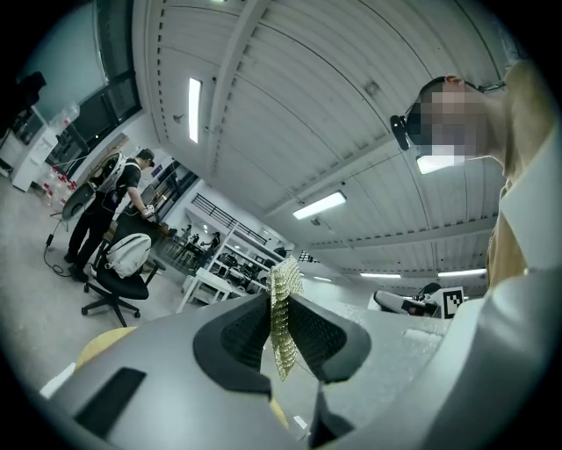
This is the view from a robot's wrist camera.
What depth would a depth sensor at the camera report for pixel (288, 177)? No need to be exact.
The depth is 242 centimeters.
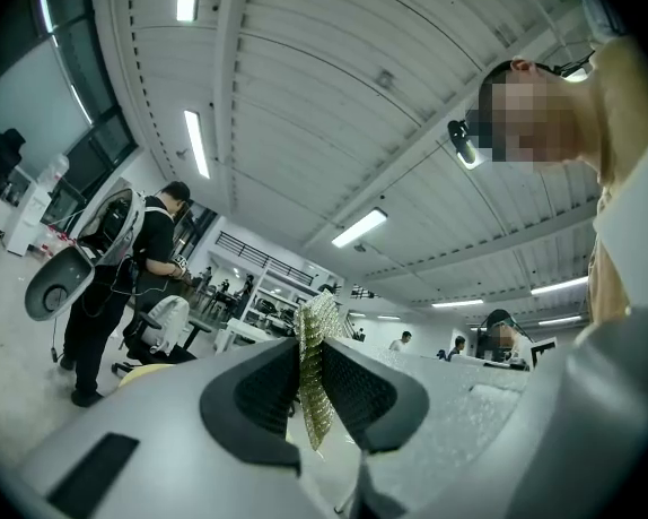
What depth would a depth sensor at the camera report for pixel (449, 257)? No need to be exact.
The depth is 269 centimeters.
